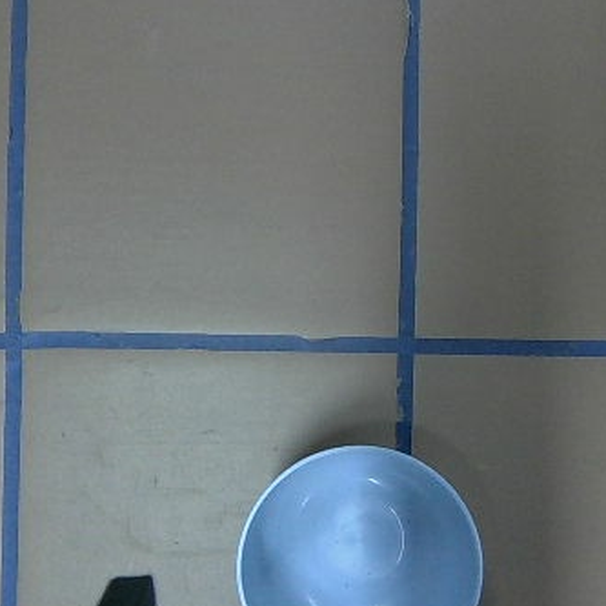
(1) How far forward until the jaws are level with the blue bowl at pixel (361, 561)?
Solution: 34.4 centimetres.
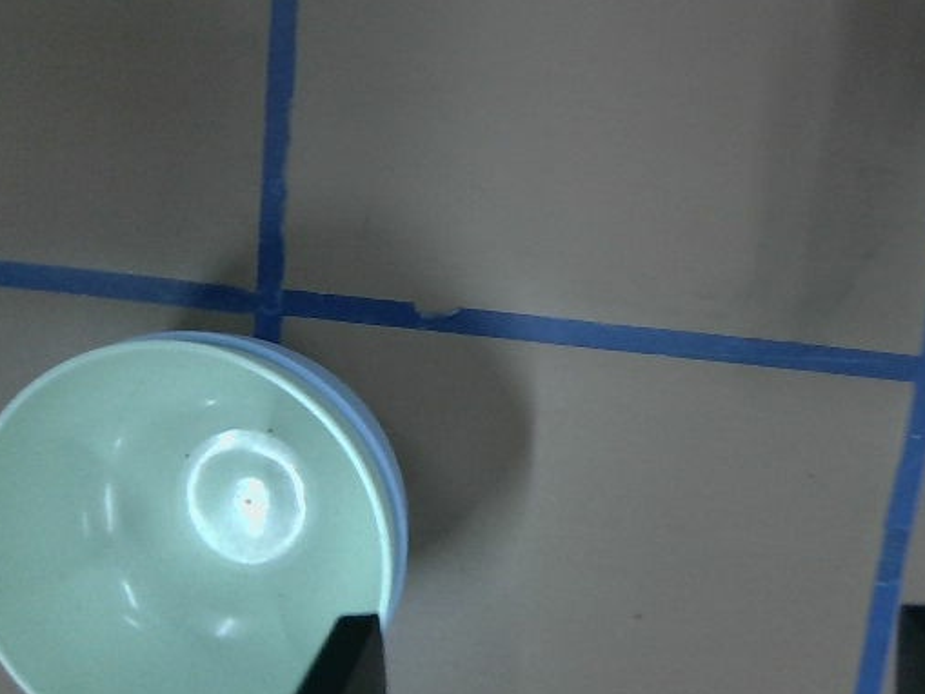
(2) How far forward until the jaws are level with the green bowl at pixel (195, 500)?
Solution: 15.4 centimetres.
